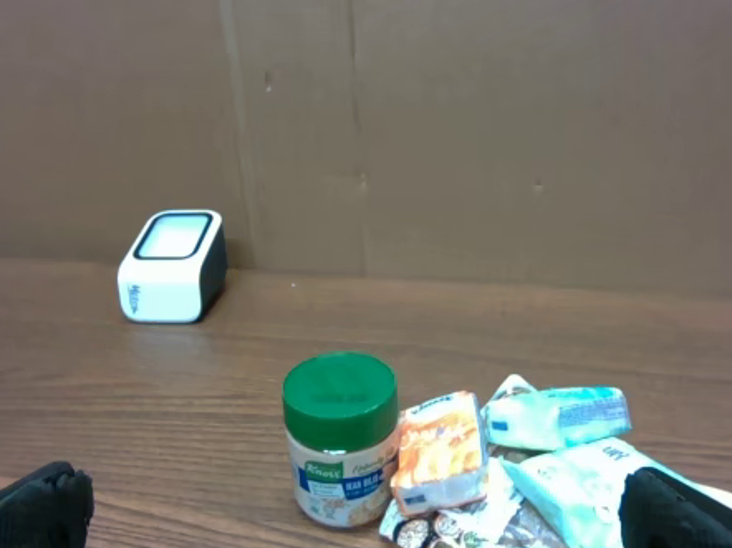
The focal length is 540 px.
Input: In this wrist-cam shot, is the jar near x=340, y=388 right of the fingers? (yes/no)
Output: No
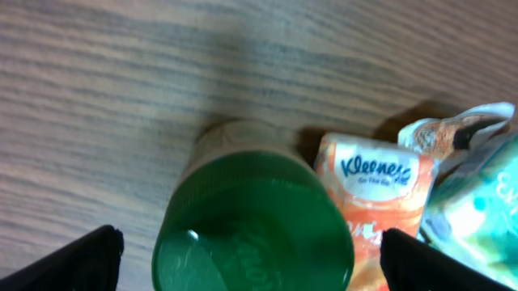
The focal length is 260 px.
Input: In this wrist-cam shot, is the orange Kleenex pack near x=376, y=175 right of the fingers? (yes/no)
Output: Yes
